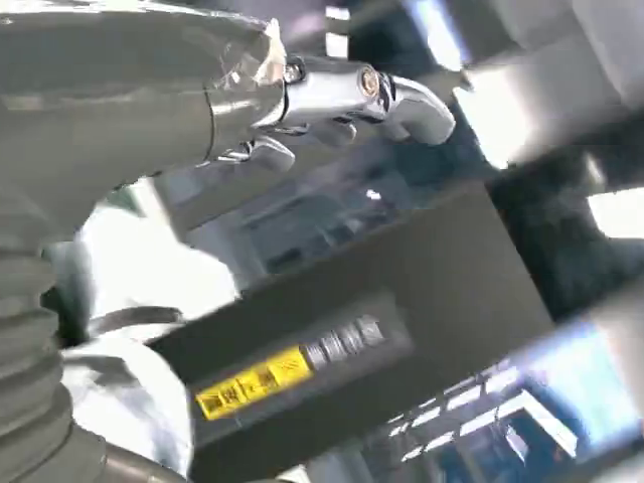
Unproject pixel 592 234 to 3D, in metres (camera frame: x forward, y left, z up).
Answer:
(0.297, -0.195, 0.005)

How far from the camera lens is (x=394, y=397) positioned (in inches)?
12.09

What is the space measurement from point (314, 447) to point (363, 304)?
4.28 inches

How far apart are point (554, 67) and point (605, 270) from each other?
68.63 inches

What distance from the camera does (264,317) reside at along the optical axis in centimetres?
32.4

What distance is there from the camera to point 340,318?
0.318 m

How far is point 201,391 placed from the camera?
0.322 m

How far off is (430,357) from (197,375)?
0.565 feet

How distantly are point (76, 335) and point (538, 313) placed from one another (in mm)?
408

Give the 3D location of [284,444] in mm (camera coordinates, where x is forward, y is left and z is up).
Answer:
(312, 27, -147)

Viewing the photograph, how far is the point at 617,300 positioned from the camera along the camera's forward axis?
0.289 metres

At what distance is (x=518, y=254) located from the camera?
1.005 feet

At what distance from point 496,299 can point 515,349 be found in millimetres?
38

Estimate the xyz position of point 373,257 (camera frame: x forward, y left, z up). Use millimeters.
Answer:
(320, -39, -12)

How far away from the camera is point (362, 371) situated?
0.312m

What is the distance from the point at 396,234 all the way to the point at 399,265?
2.3 cm

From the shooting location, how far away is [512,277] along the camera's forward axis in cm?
30.5

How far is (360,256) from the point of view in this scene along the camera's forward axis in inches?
12.61
